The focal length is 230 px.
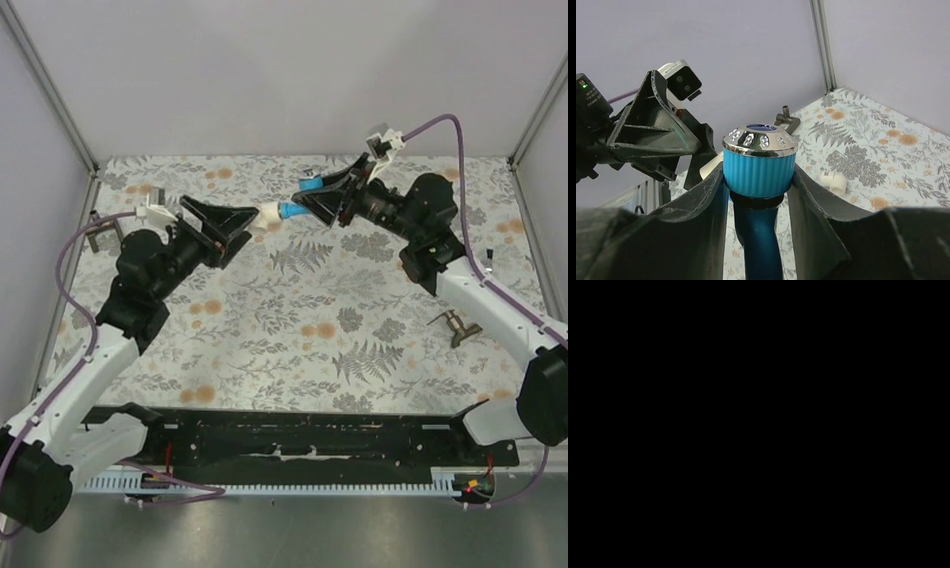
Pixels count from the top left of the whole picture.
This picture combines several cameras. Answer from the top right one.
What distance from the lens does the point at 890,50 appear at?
570 millimetres

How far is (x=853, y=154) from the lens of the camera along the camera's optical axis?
591mm

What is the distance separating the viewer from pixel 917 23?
47.3cm

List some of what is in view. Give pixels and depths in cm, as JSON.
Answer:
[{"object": "blue faucet", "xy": [758, 169], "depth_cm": 10.5}]

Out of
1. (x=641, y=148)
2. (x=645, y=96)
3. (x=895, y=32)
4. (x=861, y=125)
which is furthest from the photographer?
(x=861, y=125)

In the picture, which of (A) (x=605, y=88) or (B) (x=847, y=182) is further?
(A) (x=605, y=88)

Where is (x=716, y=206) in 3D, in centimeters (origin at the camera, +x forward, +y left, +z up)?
(9.0, 1.8, -2.6)

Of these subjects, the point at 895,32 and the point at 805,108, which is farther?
the point at 805,108

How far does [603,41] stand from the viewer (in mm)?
564

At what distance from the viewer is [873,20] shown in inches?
22.39

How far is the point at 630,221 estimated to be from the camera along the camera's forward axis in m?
0.038

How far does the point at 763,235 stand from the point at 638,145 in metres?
0.162

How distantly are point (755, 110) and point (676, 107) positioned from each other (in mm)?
534

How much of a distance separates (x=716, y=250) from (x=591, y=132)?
0.275m

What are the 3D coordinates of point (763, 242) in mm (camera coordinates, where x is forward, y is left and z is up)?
(112, -1, -50)

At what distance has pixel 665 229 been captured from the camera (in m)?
0.044

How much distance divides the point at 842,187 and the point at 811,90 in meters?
0.483

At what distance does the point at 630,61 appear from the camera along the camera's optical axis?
1.993 feet
